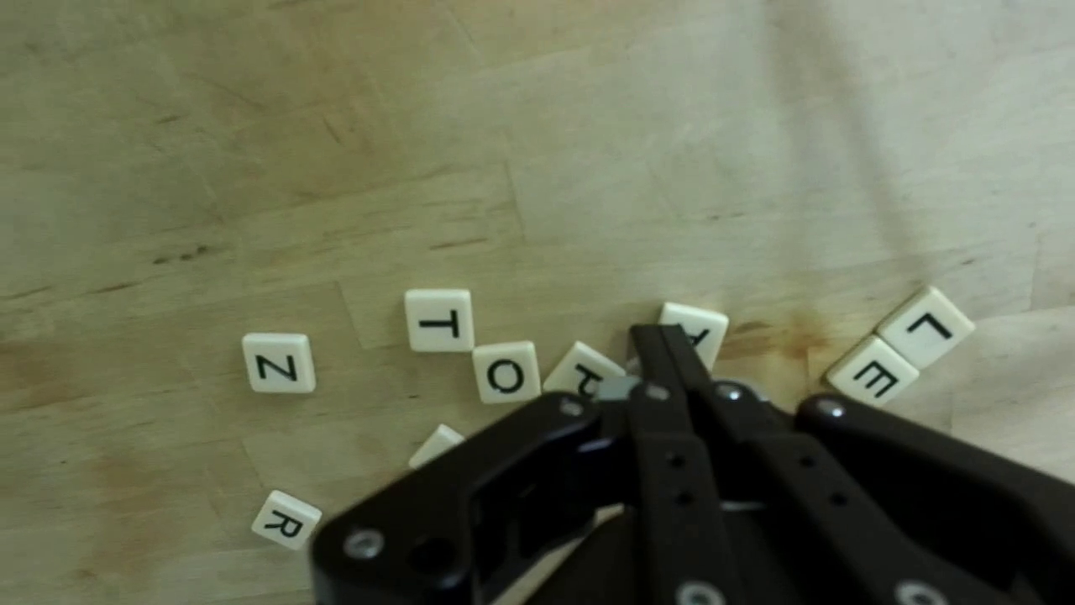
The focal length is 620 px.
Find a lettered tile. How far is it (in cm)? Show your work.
Location: (278, 354)
Edges: (246, 363), (312, 363)
Size in the image = 312 - 246 = 66 px
Physical size ≈ 2.0 cm
Distance from the camera = focal length * physical size / size in the image = 620 * 2.0 / 66 = 18.8 cm
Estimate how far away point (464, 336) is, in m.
0.179
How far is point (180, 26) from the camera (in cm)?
15.1
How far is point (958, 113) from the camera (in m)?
0.152
